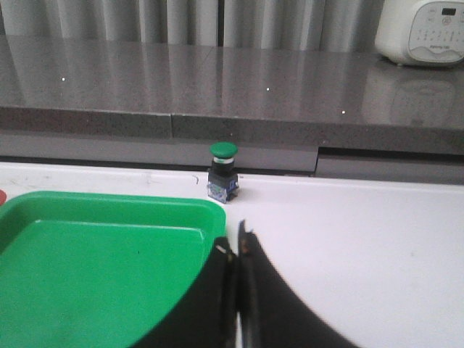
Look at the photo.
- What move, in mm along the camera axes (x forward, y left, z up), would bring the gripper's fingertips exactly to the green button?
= [360, 12, 54]
